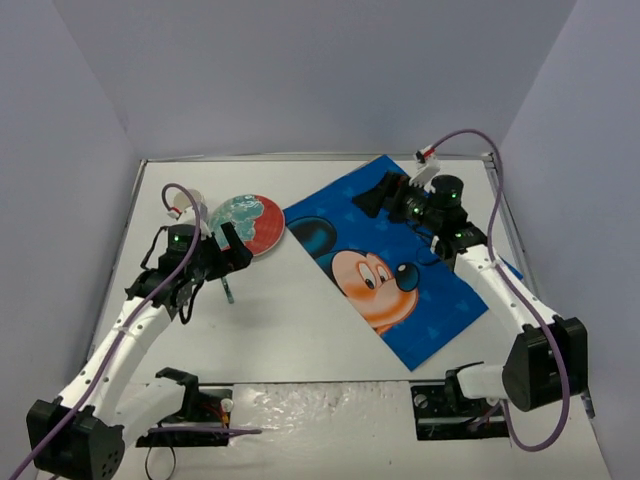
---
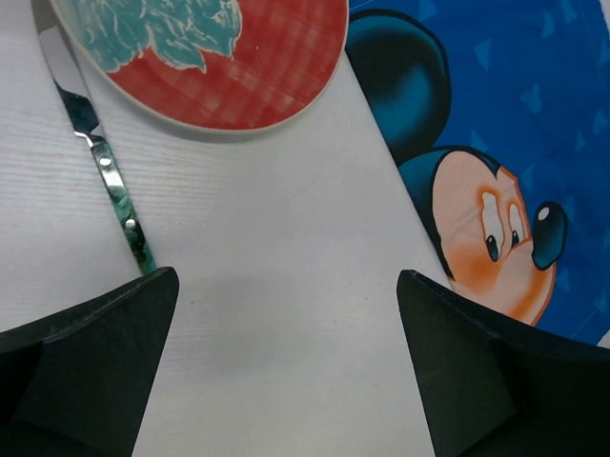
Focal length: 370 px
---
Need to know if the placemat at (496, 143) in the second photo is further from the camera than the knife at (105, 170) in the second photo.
Yep

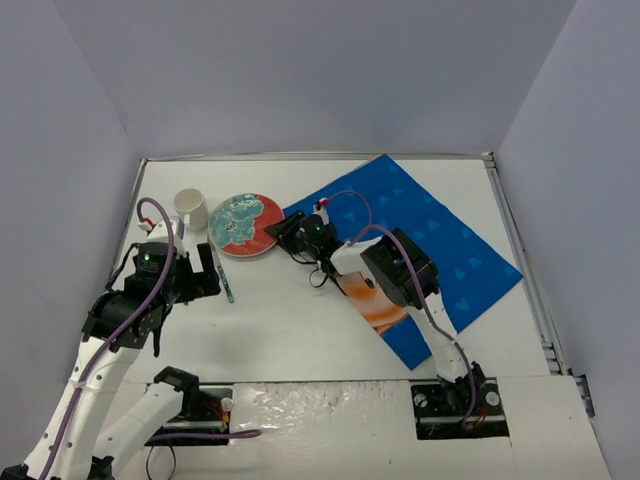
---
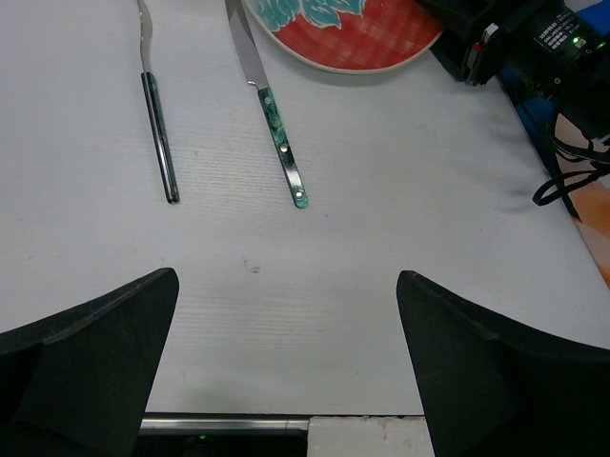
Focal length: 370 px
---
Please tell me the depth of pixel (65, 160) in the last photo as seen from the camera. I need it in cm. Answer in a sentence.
Pixel (65, 160) in the last photo sits 32.1 cm from the camera.

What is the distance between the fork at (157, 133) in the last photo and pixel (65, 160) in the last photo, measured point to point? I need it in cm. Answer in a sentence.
The estimated distance from pixel (65, 160) in the last photo to the fork at (157, 133) in the last photo is 8.5 cm.

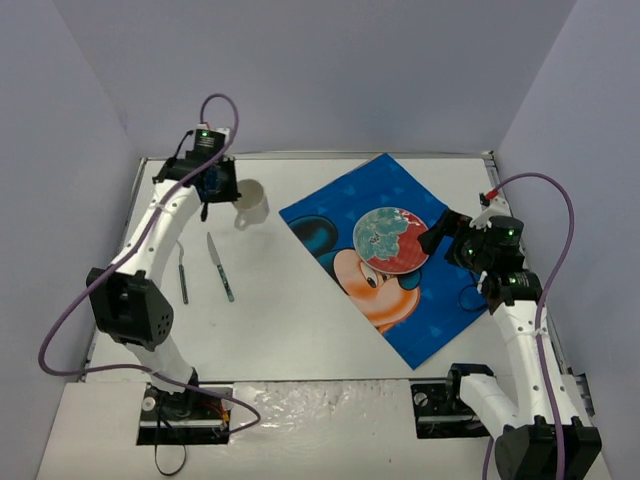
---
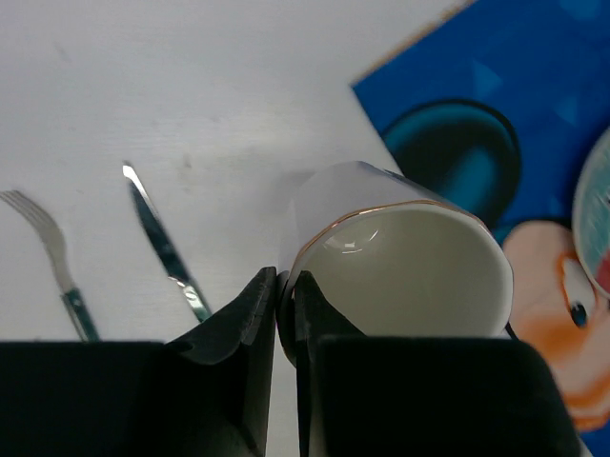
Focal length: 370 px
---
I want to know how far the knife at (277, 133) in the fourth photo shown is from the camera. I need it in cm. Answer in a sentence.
The distance between the lens and the knife at (277, 133) in the fourth photo shown is 34.1 cm.

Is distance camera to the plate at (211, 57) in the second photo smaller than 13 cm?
Nope

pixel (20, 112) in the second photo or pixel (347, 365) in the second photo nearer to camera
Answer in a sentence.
Between pixel (20, 112) in the second photo and pixel (347, 365) in the second photo, the one that comes first in depth is pixel (20, 112) in the second photo.

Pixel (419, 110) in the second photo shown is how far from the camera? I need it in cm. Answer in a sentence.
The camera is separated from pixel (419, 110) in the second photo shown by 37.7 cm.

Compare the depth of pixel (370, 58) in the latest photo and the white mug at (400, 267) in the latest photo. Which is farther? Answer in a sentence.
Between pixel (370, 58) in the latest photo and the white mug at (400, 267) in the latest photo, the more distant from the lens is pixel (370, 58) in the latest photo.

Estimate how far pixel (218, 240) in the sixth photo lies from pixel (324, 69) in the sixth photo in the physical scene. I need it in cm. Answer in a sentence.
The distance of pixel (324, 69) in the sixth photo from pixel (218, 240) in the sixth photo is about 17.9 cm.

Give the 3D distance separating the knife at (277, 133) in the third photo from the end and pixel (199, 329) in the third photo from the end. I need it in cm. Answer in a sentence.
The knife at (277, 133) in the third photo from the end and pixel (199, 329) in the third photo from the end are 19.4 cm apart.

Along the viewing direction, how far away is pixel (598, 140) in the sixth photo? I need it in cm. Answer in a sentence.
The distance between the lens and pixel (598, 140) in the sixth photo is 36.3 cm.

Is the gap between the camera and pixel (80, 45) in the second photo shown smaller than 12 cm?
Nope

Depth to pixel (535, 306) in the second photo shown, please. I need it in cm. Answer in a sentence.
From where the picture was taken, pixel (535, 306) in the second photo shown is about 47.0 cm away.

